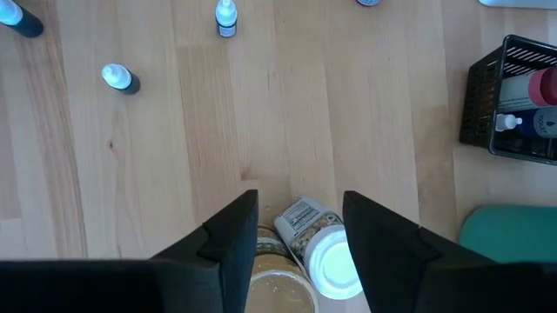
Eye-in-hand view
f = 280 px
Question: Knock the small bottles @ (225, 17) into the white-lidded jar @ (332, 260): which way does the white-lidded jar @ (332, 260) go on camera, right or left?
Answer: Right

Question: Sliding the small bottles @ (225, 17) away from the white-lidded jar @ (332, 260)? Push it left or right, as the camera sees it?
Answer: Left

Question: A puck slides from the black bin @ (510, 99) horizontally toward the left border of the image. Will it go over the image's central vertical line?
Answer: Yes

